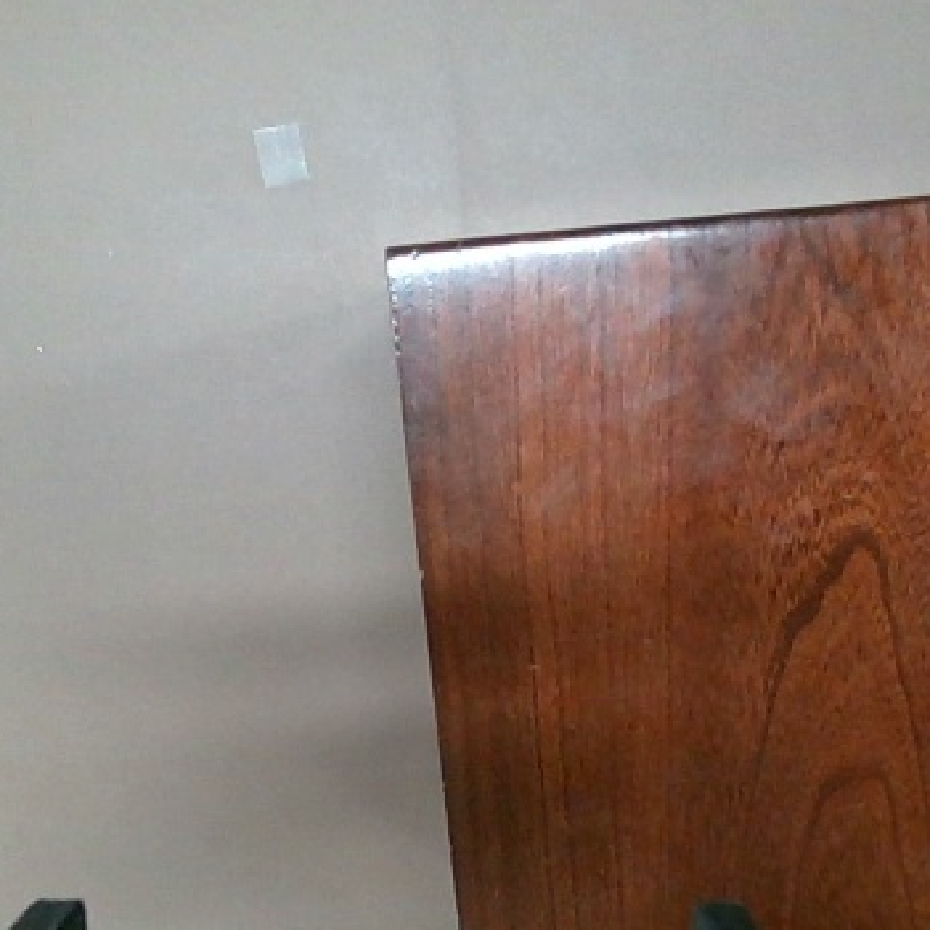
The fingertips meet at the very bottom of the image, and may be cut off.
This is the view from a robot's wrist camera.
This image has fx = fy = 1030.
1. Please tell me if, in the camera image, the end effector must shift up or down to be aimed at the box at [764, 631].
up
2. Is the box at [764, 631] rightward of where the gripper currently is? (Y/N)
Y
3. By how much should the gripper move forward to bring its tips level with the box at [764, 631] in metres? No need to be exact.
0.21 m
